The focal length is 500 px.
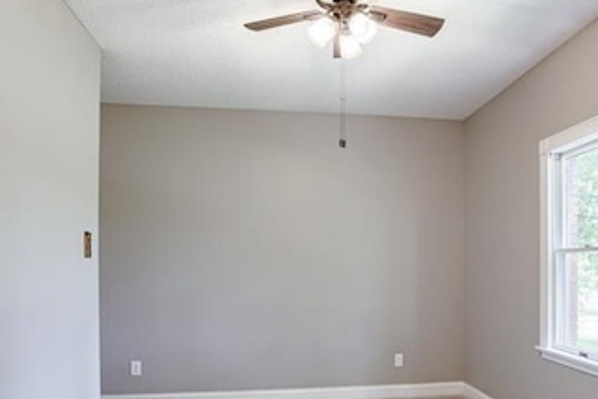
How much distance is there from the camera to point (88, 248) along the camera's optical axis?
3.17 metres

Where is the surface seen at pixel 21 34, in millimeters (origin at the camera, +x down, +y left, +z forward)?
(-697, 1198, 2554)

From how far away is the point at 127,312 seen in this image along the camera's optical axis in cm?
449

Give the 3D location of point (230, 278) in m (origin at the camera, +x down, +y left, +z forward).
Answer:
(0.73, 0.59, 4.55)

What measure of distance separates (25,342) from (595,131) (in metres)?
3.10

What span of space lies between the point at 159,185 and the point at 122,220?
1.44 ft

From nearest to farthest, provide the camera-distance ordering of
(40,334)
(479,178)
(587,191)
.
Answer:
(40,334) < (587,191) < (479,178)

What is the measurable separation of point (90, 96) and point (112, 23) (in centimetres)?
45

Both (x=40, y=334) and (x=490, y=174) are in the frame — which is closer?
(x=40, y=334)

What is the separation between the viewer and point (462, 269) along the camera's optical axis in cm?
463

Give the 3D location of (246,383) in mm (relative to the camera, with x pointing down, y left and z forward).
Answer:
(1662, 453, 4406)

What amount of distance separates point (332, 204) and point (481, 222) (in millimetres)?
1363

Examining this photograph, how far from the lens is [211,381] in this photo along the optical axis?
4.40 metres

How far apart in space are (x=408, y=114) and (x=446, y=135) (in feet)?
1.42

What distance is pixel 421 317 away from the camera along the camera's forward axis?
4552 mm

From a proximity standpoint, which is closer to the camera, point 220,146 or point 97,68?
point 97,68

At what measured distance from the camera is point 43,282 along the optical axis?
2565 mm

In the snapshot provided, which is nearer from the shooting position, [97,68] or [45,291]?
[45,291]

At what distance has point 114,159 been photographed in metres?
4.69

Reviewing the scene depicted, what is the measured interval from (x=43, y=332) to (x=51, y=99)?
1.16 metres

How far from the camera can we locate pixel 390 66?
3.65 m

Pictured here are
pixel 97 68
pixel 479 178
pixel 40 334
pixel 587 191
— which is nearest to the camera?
pixel 40 334

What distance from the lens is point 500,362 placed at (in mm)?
3749
